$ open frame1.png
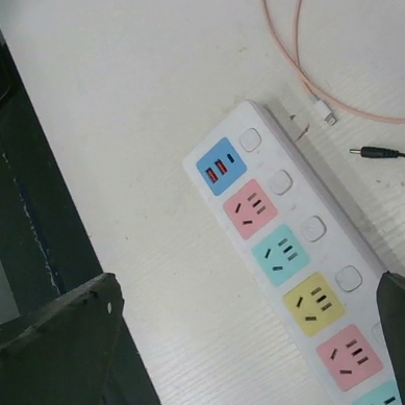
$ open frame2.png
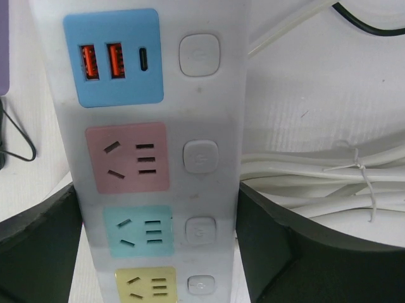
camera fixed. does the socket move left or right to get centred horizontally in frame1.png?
Left.
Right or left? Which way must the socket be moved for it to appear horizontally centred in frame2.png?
Right.
